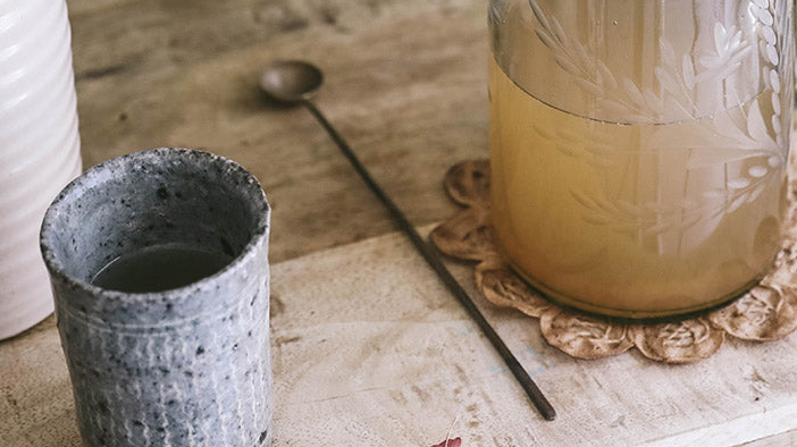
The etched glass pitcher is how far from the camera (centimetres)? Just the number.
67.4
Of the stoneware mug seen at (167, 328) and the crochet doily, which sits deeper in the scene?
crochet doily
